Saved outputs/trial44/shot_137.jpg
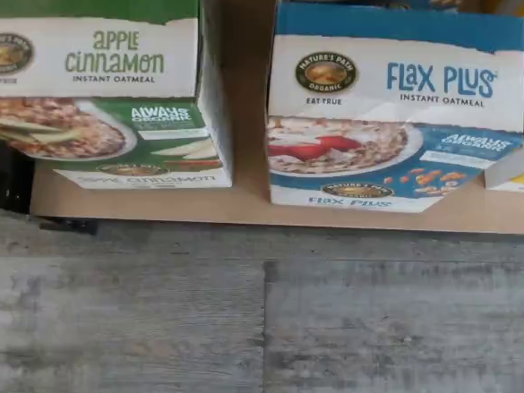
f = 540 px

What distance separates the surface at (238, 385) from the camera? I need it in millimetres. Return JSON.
{"value_mm": 513}
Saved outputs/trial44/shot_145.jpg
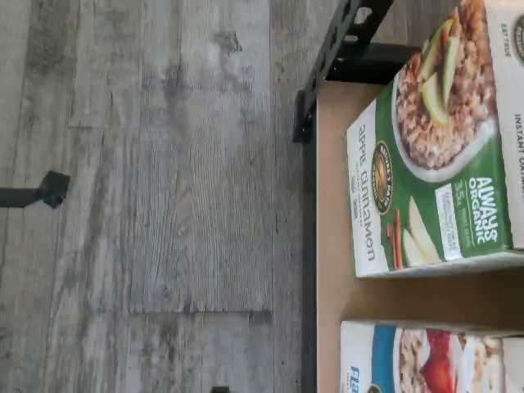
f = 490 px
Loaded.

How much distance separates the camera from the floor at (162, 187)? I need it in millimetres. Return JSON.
{"value_mm": 482}
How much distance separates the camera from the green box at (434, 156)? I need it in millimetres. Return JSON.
{"value_mm": 260}
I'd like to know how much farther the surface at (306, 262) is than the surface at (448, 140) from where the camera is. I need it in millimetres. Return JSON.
{"value_mm": 205}
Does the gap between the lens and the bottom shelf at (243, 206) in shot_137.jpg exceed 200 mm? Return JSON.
{"value": true}
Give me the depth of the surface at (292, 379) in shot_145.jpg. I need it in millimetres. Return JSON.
{"value_mm": 456}
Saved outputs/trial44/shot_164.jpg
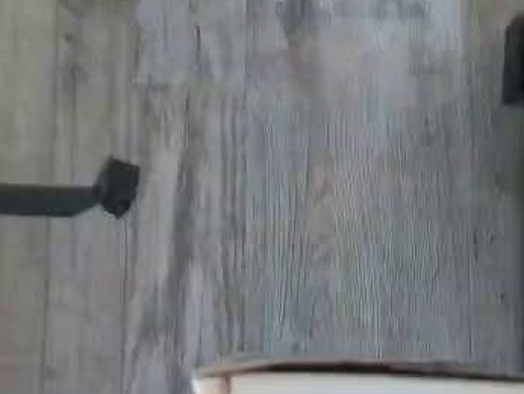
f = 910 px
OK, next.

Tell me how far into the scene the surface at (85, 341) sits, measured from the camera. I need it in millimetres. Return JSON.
{"value_mm": 523}
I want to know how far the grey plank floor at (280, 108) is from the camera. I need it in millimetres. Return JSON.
{"value_mm": 558}
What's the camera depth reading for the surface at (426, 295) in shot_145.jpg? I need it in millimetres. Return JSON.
{"value_mm": 399}
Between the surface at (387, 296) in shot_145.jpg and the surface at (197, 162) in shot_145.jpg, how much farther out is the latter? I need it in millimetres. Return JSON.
{"value_mm": 94}
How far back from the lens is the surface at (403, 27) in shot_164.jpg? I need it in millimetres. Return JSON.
{"value_mm": 572}
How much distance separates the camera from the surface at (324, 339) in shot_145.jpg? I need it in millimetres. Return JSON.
{"value_mm": 392}
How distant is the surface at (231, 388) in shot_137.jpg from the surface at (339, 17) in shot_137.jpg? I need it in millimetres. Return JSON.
{"value_mm": 371}
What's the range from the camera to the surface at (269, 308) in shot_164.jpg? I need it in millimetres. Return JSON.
{"value_mm": 532}
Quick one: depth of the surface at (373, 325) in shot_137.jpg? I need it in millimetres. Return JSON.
{"value_mm": 515}
